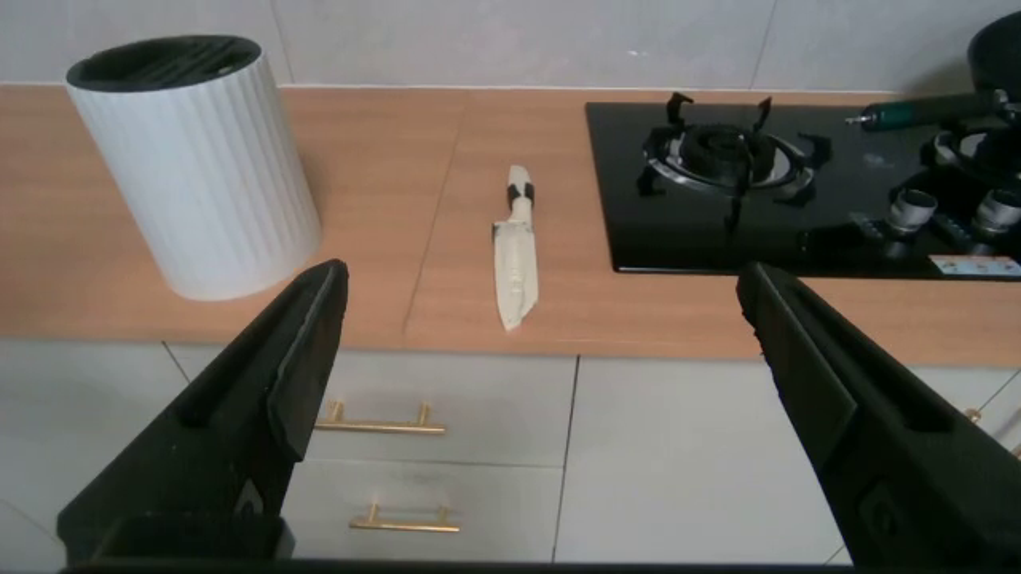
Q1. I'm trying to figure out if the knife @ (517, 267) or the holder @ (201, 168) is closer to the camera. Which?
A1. The holder is the nearer one.

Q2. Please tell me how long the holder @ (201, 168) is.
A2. It's 234 millimetres long.

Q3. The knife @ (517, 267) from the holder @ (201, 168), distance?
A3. Close to 284 millimetres.

